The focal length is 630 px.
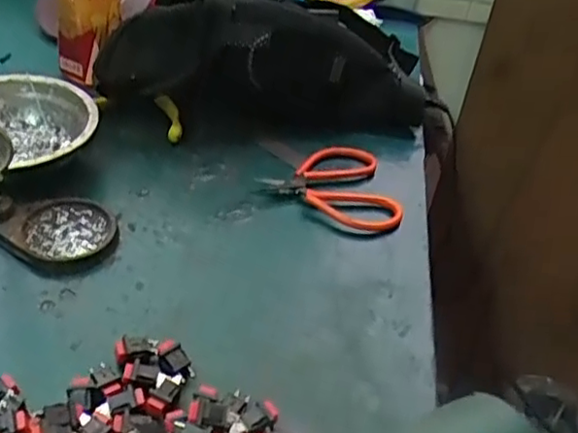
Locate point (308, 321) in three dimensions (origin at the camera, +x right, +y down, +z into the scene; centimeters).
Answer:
(1.2, 6.5, 39.7)

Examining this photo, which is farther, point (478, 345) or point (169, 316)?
point (478, 345)

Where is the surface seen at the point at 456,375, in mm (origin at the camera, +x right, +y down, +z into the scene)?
(289, 275, 1122)

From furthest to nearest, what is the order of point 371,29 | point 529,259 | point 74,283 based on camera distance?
1. point 529,259
2. point 371,29
3. point 74,283

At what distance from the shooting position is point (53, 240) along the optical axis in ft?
1.387

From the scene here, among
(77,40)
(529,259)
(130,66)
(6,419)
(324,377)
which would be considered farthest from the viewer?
(529,259)

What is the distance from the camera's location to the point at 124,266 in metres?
0.417

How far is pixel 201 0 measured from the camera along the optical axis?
1.590 feet

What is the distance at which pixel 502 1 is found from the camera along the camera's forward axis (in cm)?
56.0

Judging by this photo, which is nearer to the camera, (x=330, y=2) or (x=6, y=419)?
(x=6, y=419)

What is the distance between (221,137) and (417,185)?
0.547ft

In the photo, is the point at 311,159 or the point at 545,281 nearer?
the point at 311,159

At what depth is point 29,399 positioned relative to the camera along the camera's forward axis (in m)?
0.327

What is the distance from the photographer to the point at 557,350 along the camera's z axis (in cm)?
108.6

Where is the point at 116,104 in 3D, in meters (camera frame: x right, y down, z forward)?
(-0.141, -0.092, 0.508)

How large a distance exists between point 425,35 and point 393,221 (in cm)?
30.7

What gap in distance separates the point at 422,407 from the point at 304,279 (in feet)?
0.373

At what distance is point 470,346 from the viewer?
3.566 ft

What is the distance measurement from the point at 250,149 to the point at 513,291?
2.071 ft

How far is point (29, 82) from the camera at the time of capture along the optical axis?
1.648ft

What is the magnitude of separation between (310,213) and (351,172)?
0.173 feet

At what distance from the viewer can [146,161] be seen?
0.505 meters

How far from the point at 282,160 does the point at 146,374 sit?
0.772 feet
